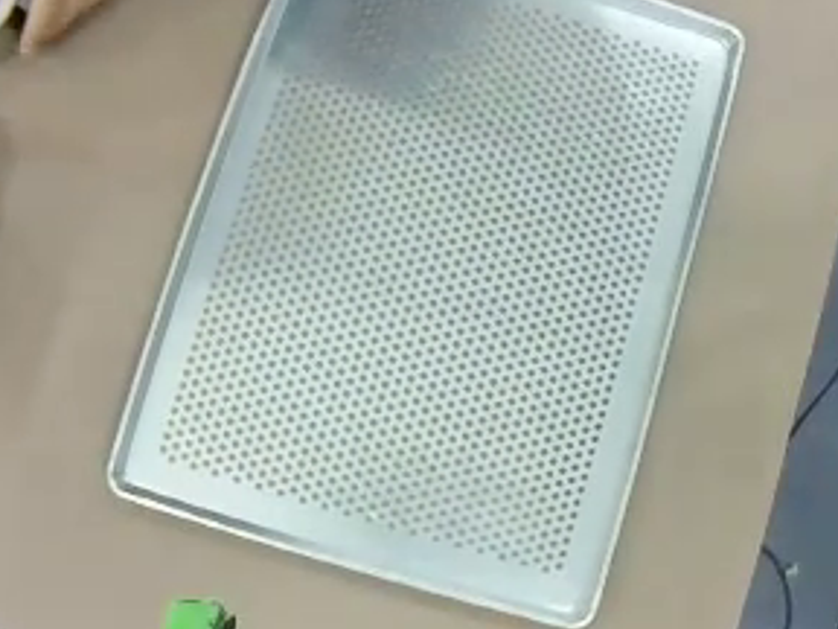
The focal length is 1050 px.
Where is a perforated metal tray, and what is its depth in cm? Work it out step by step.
Position in the image: (429, 248)
Endpoints: (198, 191), (669, 332)
Apparent span = √((669 - 198)² + (332 - 191)²) = 492 px
Real span ≈ 30.9 cm
Distance = focal length · real span / apparent span = 1050 · 30.9 / 492 = 65.9 cm
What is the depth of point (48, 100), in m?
0.627
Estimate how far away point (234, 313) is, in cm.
62.6
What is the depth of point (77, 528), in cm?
59.9
